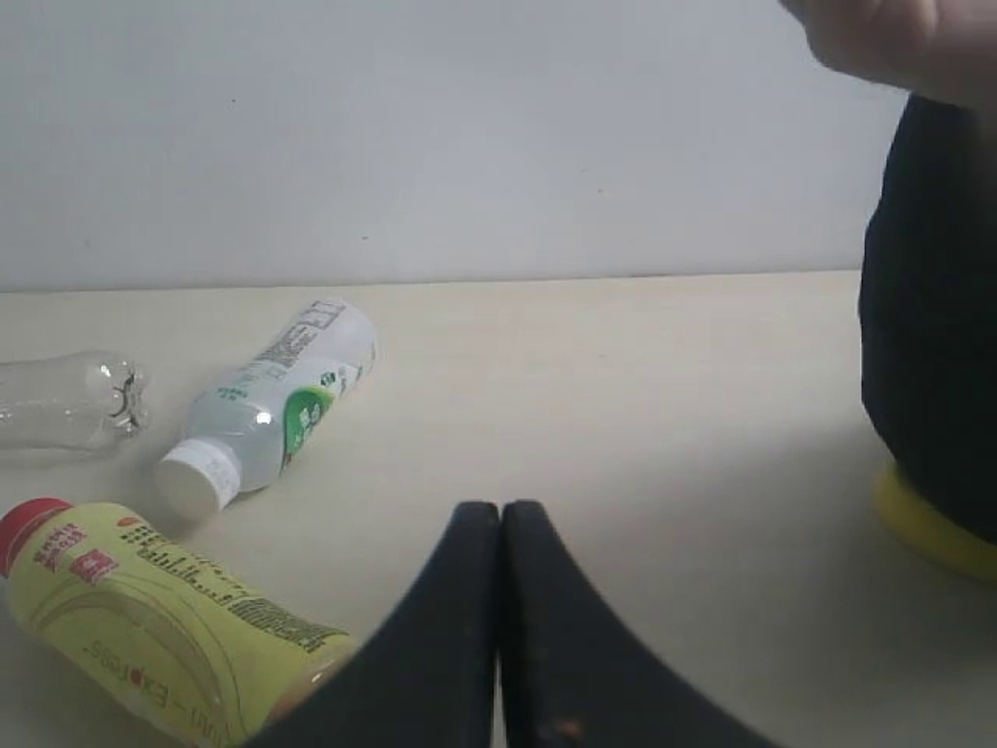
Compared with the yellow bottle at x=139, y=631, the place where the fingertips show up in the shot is higher.
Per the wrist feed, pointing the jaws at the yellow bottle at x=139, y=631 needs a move down.
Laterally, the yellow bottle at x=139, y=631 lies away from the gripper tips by 133 mm to the left.
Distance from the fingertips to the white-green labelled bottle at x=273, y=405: 341 mm.
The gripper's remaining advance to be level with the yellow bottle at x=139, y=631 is 136 mm.
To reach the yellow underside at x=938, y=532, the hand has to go right.
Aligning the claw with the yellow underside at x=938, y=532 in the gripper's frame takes 222 mm to the right and 149 mm down.
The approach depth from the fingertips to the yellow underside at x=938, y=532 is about 223 mm.
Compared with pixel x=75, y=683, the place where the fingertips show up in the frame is higher.
